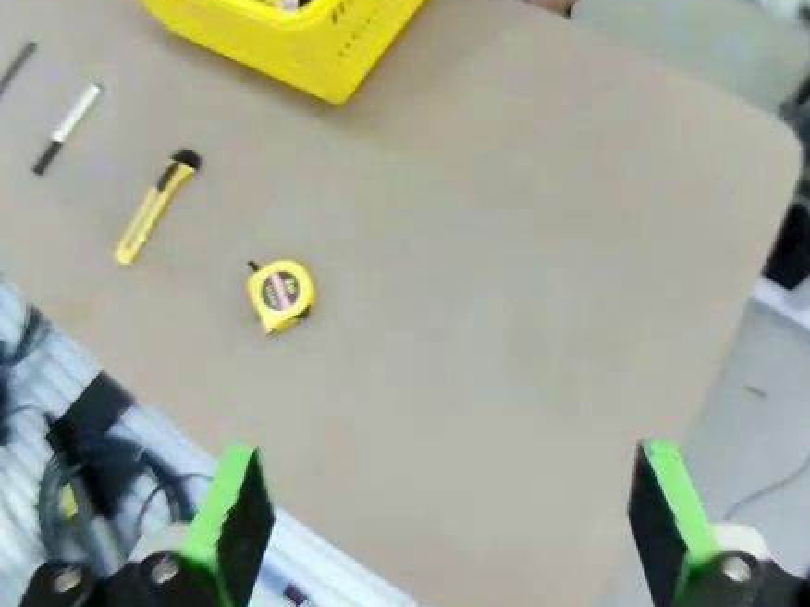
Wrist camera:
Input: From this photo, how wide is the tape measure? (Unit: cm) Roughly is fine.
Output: 6
